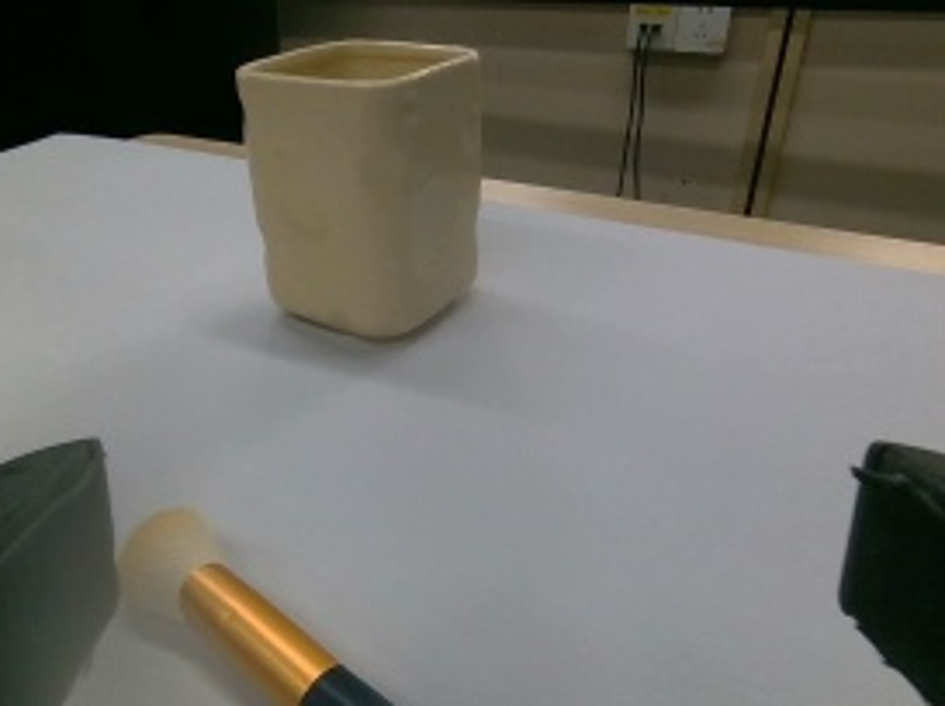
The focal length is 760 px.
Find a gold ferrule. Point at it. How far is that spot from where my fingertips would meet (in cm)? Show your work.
Where the fingertips would meet: at (466, 457), depth ≈ 11.2 cm
Gold ferrule: at (268, 645), depth ≈ 17.7 cm
Ahead = object depth − fingertip depth = 17.7 − 11.2 = 6.5 cm
Right of the fingertips ≈ -4.2 cm
Down from the fingertips ≈ 4.8 cm
Total distance = √(ahead² + right² + down²) = √(6.5² + (-4.2)² + 4.8²) = 9.1 cm
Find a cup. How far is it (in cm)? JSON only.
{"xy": [361, 105], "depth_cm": 26.7}
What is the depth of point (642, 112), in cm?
142.4
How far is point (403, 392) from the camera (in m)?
0.296
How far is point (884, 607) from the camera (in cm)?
8.4
